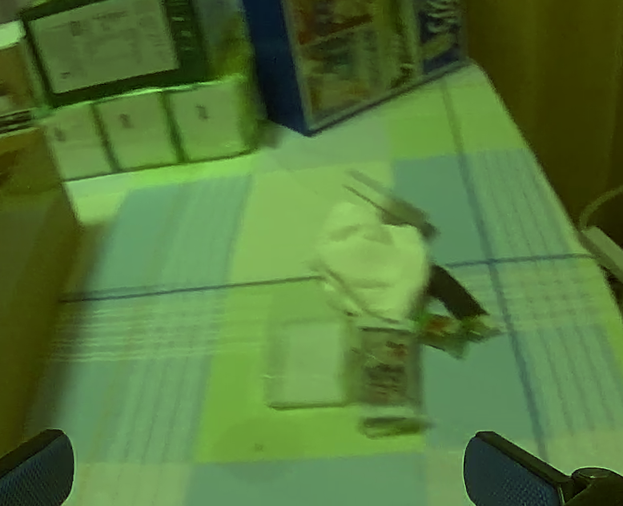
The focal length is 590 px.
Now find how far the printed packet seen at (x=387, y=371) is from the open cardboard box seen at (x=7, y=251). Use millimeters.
302 millimetres
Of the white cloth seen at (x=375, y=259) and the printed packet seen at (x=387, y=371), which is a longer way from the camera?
the white cloth
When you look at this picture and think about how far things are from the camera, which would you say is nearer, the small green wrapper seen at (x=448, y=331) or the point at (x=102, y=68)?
the small green wrapper seen at (x=448, y=331)
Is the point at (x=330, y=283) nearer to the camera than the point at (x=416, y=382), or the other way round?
the point at (x=416, y=382)
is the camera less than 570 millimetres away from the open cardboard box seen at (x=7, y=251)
yes
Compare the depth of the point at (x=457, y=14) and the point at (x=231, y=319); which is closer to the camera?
the point at (x=231, y=319)
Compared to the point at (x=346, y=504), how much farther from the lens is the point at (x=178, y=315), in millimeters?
154 millimetres
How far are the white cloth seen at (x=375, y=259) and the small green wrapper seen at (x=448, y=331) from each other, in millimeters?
80 millimetres
